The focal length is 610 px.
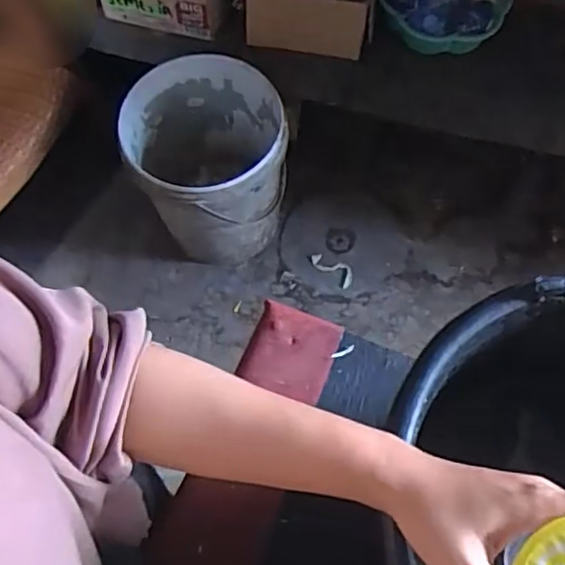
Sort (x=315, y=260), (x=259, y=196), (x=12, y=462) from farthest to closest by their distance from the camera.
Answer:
(x=315, y=260)
(x=259, y=196)
(x=12, y=462)

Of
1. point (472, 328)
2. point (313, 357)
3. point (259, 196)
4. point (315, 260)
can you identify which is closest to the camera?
point (472, 328)

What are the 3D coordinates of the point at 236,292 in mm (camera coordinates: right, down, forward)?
(-103, 21, 1365)

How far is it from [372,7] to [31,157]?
736 millimetres

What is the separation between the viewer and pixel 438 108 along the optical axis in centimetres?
115.8

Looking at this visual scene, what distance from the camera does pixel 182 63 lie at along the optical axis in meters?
1.157

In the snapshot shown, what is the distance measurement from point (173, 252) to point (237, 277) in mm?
154

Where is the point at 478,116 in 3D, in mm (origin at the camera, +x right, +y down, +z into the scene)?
(374, -315, 1142)

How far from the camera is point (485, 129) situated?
1162 millimetres

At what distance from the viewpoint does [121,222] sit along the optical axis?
1.319 meters

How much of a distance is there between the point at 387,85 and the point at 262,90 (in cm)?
24.3

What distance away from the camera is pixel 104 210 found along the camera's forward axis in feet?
4.247

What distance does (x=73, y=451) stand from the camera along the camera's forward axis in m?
0.344

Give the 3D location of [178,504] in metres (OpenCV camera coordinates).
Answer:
(-0.110, 0.236, 0.658)

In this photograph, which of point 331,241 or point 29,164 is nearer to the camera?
point 29,164

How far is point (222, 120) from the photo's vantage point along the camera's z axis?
4.213 feet

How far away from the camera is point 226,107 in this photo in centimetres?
124.7

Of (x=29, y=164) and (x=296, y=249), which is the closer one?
(x=29, y=164)

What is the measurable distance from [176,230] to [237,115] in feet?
0.896

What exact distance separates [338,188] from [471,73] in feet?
1.350

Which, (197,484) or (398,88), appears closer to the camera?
(197,484)

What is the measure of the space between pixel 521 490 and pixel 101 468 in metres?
0.227

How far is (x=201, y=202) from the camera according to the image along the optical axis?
1071 mm
